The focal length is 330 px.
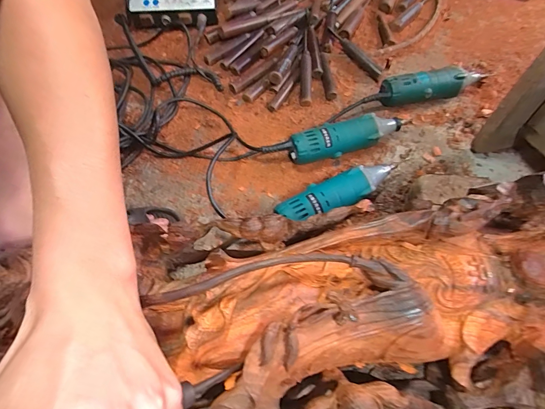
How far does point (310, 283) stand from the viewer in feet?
0.91

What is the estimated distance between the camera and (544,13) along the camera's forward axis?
0.79m

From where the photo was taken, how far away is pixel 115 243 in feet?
0.66

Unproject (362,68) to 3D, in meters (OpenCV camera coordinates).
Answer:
(0.179, -0.271, 0.652)

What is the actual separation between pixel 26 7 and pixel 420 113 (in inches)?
23.16

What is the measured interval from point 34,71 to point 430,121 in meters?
0.60

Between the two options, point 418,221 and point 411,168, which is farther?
point 411,168

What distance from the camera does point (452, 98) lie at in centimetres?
62.3

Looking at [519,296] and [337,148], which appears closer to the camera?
[519,296]

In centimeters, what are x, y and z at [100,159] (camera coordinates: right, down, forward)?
(-11.1, -2.9, 21.2)

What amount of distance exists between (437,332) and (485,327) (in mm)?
62

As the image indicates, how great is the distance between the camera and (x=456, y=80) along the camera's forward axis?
0.59 meters

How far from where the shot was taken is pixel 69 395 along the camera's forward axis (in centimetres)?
14.6

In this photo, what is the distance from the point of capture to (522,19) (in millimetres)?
773

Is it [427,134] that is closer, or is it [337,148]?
[337,148]

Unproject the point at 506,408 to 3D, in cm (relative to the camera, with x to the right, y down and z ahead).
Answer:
(23.1, 20.2, 32.0)

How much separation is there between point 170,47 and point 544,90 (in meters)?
0.65

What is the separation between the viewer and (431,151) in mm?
566

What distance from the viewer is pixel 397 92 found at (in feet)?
1.89

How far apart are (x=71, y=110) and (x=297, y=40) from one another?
556mm

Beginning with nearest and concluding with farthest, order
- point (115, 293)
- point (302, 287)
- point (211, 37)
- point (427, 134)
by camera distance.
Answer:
point (115, 293) → point (302, 287) → point (427, 134) → point (211, 37)

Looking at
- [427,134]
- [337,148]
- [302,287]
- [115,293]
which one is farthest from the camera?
[427,134]

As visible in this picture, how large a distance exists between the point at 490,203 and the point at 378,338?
152mm
